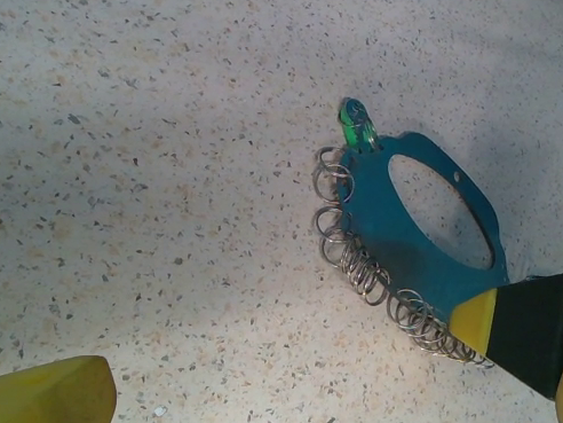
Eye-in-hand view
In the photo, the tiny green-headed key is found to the right of the gripper.
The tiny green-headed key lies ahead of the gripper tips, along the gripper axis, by 0.21 m.
